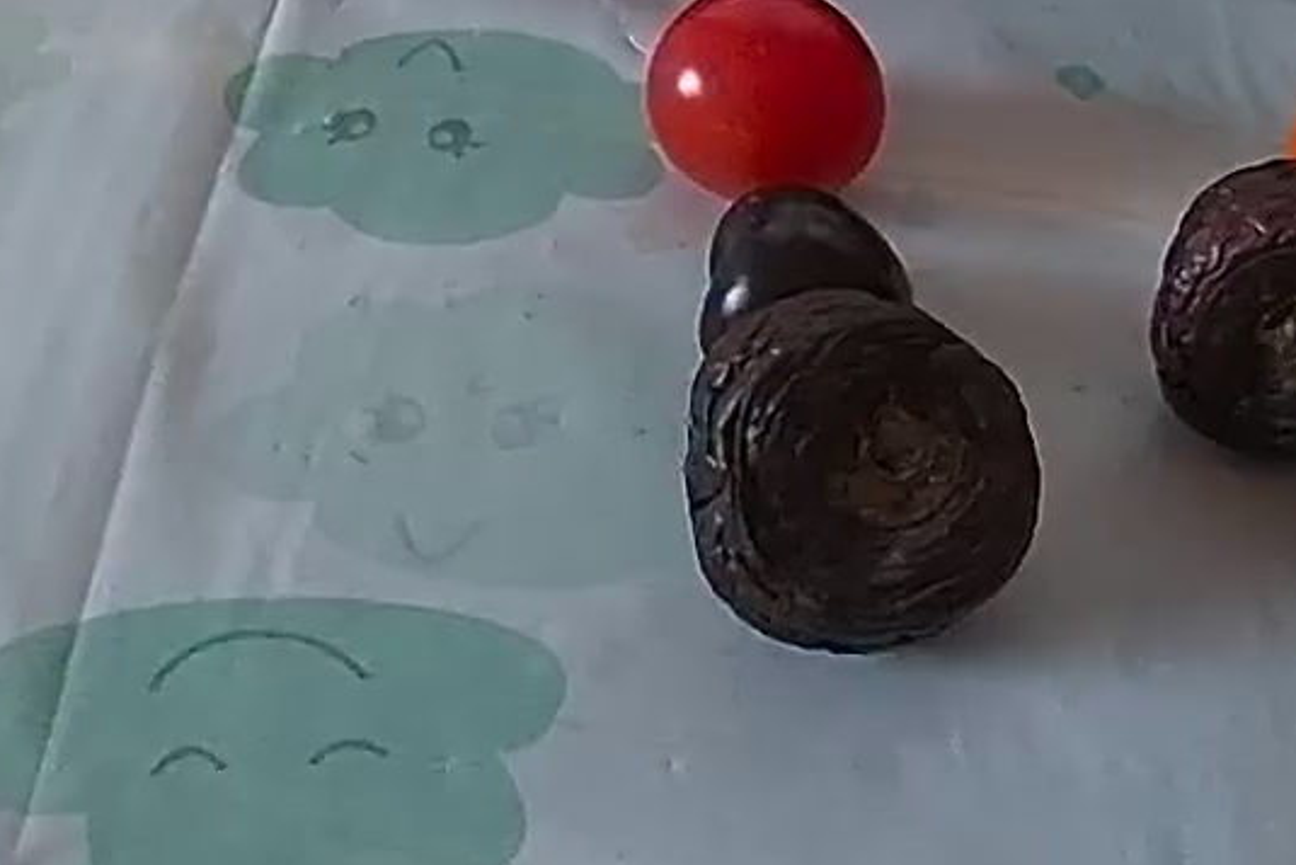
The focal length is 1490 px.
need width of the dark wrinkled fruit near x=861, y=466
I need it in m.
0.037 metres
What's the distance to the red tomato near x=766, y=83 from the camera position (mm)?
181 millimetres
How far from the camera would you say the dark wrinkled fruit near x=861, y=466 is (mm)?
147 millimetres
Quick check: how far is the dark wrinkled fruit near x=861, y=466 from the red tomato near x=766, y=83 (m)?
0.059 metres
